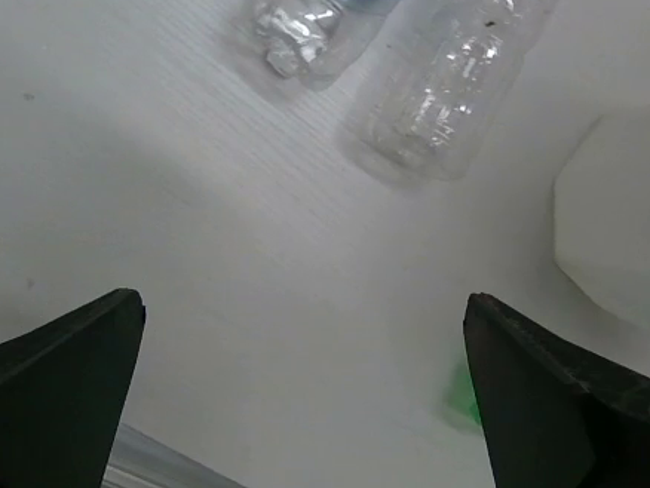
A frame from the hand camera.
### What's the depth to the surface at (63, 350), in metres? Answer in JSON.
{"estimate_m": 0.107}

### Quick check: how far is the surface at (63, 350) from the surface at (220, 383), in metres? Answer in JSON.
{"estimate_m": 0.280}

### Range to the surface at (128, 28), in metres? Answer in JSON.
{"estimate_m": 0.326}

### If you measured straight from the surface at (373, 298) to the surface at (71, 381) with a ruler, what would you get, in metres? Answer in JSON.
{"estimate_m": 0.304}

